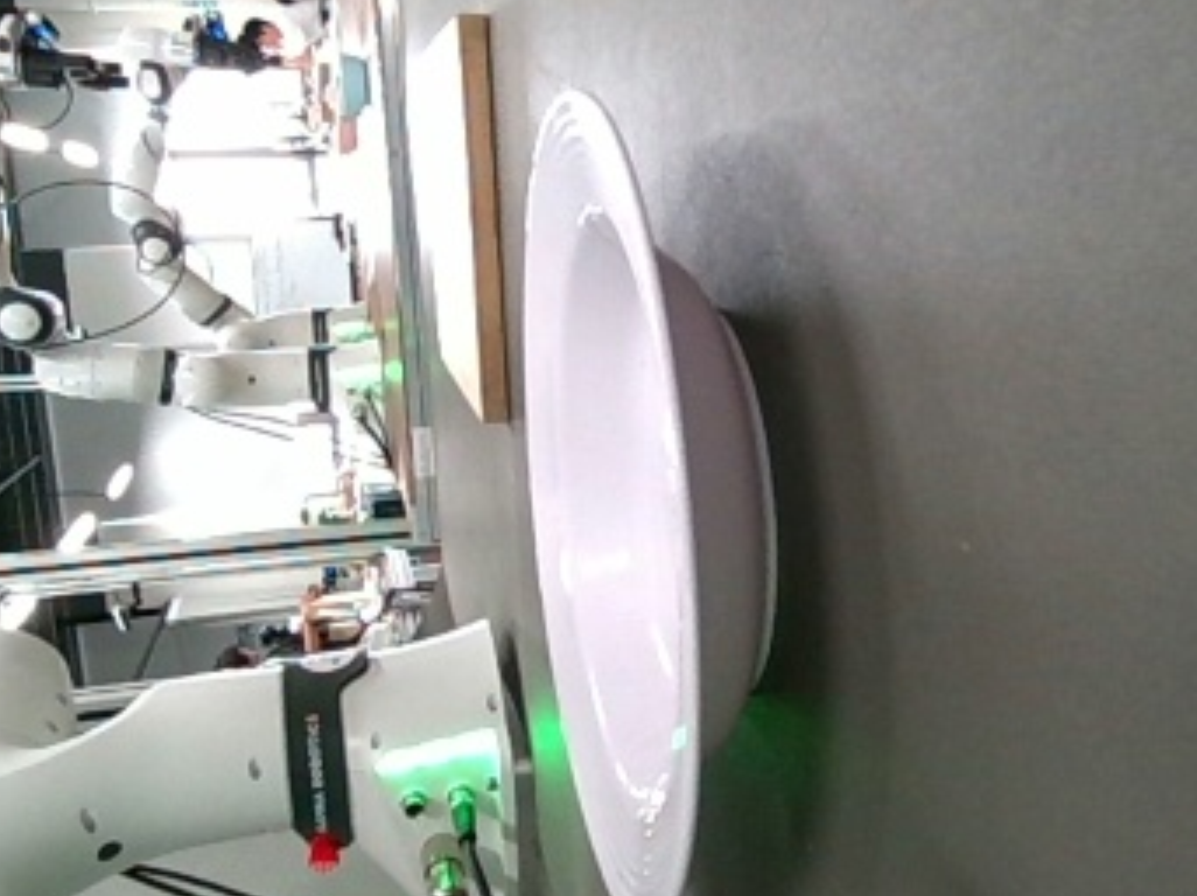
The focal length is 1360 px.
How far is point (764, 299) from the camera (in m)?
0.311
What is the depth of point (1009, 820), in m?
0.212
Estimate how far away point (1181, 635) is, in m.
0.165
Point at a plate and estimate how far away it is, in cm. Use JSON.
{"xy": [617, 589], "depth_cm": 41.0}
